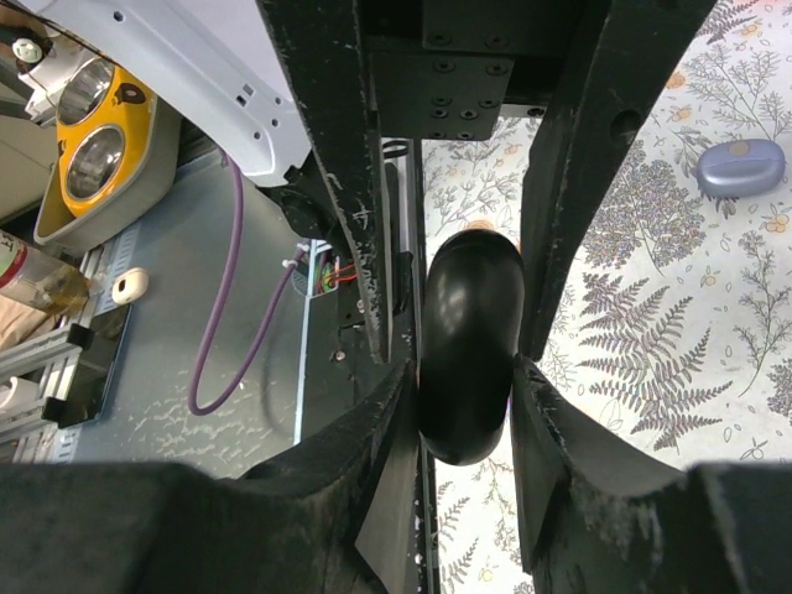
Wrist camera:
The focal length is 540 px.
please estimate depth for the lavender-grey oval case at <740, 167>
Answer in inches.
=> 16.2in.
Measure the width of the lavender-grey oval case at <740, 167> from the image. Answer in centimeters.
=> 4.4cm.
